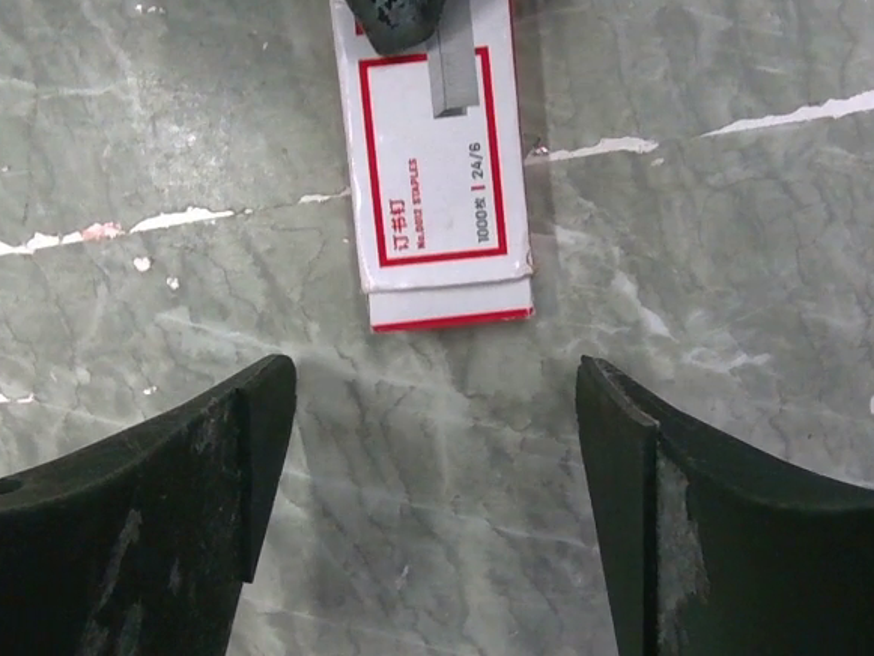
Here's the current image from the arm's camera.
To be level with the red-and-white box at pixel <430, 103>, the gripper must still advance 3.6 cm.
